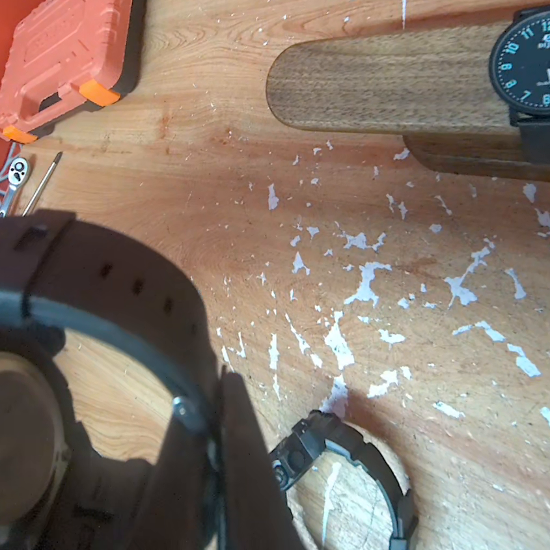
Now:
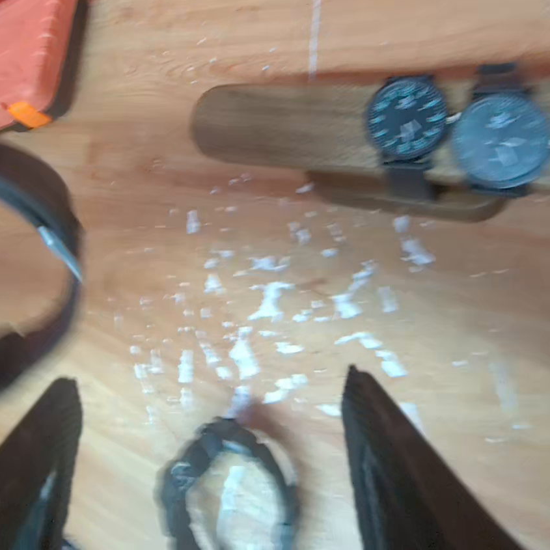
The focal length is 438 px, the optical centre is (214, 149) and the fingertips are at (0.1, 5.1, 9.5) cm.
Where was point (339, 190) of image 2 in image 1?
[447, 155]
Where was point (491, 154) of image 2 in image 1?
out of view
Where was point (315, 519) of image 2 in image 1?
[435, 532]
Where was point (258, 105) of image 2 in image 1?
[345, 62]
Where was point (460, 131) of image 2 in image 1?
out of view
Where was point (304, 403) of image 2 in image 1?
[415, 399]
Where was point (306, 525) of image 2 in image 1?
[424, 538]
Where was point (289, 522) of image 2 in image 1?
[407, 535]
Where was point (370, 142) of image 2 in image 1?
[498, 95]
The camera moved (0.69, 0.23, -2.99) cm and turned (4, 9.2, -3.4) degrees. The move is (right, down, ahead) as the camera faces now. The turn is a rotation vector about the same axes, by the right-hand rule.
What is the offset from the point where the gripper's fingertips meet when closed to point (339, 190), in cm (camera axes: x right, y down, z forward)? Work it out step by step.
Same point in image 1: (447, 155)
Lens distortion: small
Without the rotation = (447, 155) rotated by (-4, -9.2, 3.4) degrees = (362, 195)
Parallax in x = 362 − 339 = 23 px
Pixels from centre = 362 − 214 = 148 px
Depth = (focal length × move right − pixels from centre × move ahead) ÷ parallax = (438 × 0.69 − 148 × (-2.99)) ÷ 23 = (302.22 − (-442.52)) ÷ 23 = 744.74 ÷ 23 = 32.4 cm
Right of the camera ≈ 9.3 cm
Down from the camera ≈ 2.8 cm
Offset = (right, down, depth) − fingertips = (9.3, 2.8, 32.4) − (0.1, 5.1, 9.5) = (9.2, -2.3, 22.9) cm
Would closing now pinch that exact spot? no
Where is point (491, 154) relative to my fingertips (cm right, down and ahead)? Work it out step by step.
Same point in image 1: out of view, so can't triangulate
Depth ≈ 19.9 cm
Right of the camera = (x − centre x) × depth ÷ focal length = (491 − 214) × 19.9 ÷ 438 = 12.6 cm
Down from the camera = (y − centre y) × depth ÷ focal length = (154 − 149) × 19.9 ÷ 438 = 0.2 cm
Offset = (right, down, depth) − fingertips = (12.6, 0.2, 19.9) − (0.1, 5.1, 9.5) = (12.5, -4.9, 10.4) cm
Would closing now pinch that exact spot? no
